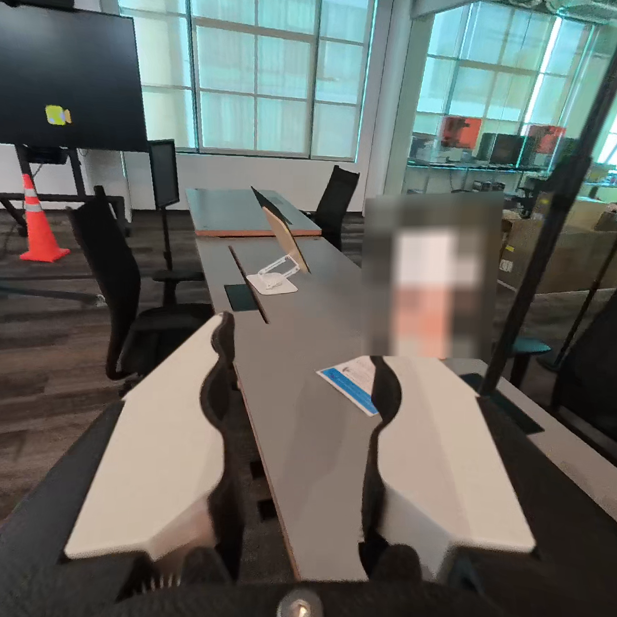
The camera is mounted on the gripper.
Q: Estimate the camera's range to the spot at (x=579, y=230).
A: Roughly 4.02 m
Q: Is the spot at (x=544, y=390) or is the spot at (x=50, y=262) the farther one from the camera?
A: The spot at (x=50, y=262)
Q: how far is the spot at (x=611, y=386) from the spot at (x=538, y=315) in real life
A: Roughly 2.28 m
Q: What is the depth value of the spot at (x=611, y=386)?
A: Roughly 1.24 m
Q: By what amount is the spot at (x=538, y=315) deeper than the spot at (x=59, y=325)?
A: Roughly 0.78 m
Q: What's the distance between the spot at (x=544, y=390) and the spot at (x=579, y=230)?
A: Roughly 2.52 m
